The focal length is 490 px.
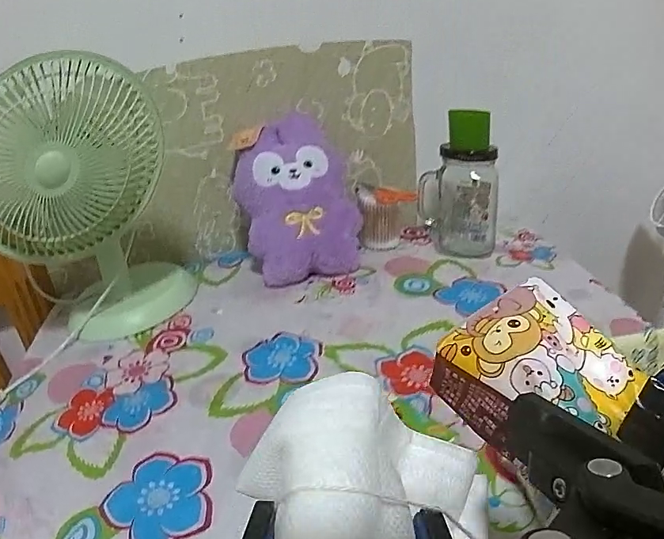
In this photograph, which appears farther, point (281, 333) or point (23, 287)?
point (23, 287)

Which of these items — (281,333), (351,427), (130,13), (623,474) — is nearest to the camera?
(623,474)

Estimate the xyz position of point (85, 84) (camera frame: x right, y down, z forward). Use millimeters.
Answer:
(-221, -184, 388)

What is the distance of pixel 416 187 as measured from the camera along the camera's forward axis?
0.720 metres

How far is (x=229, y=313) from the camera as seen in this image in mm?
534

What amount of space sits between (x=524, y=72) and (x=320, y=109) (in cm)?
31.8

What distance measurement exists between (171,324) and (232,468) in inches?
9.68

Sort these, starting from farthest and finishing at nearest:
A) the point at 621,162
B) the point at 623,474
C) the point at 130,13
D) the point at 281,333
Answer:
the point at 621,162, the point at 130,13, the point at 281,333, the point at 623,474

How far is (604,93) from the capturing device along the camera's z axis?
70.1 centimetres

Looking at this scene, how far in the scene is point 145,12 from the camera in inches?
21.61

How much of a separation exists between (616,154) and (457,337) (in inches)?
31.71

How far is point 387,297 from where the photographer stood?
53.0 cm

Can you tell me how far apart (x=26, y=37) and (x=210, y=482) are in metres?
0.622

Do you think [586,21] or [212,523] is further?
[586,21]

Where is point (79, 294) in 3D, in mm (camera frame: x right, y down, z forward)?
(-372, 19, 655)

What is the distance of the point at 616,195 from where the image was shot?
78.0 centimetres

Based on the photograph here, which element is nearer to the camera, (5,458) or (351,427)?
(351,427)

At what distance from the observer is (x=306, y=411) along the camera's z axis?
0.108m

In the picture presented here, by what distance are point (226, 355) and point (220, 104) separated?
1.161 ft

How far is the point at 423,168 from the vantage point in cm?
71.0

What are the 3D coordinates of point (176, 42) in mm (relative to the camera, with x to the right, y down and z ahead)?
(-201, -312, 576)

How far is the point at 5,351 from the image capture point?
66.5 cm

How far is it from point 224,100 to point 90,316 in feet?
1.071
